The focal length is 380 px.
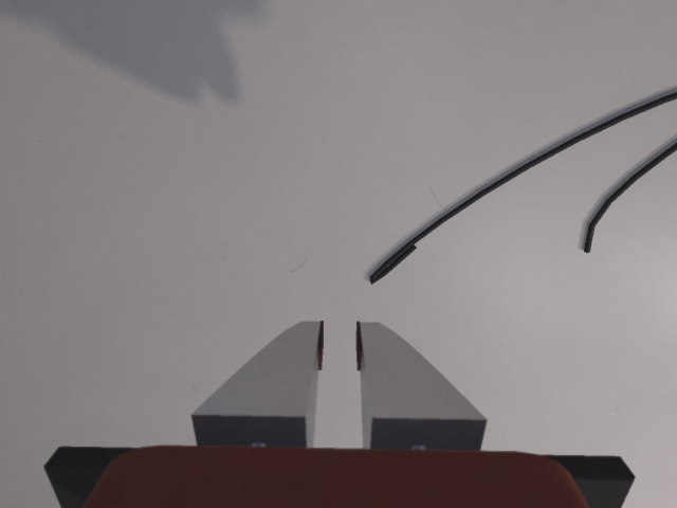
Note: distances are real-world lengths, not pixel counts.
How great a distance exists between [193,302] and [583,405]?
32.0 cm

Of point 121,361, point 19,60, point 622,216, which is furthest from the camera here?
point 121,361

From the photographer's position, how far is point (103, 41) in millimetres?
206

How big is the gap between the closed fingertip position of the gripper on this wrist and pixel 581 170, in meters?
0.185

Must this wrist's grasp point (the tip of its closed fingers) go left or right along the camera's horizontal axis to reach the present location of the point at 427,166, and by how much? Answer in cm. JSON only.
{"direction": "right", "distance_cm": 5.3}

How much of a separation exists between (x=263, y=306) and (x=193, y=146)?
11.8cm

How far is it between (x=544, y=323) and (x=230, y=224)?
233 mm

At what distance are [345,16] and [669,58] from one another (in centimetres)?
17.2

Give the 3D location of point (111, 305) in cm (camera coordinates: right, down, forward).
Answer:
(-16.7, 3.8, 28.3)

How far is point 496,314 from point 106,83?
0.288 meters

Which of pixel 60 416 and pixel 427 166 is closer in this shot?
pixel 427 166

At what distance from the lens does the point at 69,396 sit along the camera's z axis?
0.326 m

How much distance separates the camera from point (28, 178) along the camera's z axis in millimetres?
242

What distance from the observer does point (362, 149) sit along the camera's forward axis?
228 millimetres

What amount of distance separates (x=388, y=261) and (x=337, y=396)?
132 mm

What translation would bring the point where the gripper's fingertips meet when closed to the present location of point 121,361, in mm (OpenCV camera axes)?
(-174, 57, 163)

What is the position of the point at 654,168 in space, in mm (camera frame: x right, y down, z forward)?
(187, -50, 228)

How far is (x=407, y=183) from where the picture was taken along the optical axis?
23.6 cm

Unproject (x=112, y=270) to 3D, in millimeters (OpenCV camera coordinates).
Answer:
(-158, 12, 270)

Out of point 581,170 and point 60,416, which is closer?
point 581,170

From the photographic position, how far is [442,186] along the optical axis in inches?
9.30

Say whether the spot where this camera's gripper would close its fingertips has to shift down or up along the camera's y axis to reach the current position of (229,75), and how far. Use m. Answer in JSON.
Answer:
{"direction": "up", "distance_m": 0.128}

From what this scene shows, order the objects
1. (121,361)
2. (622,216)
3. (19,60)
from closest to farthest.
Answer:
(19,60) < (622,216) < (121,361)

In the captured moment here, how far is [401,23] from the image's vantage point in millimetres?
199

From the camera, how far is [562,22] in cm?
19.7

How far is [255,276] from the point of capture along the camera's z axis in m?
0.269
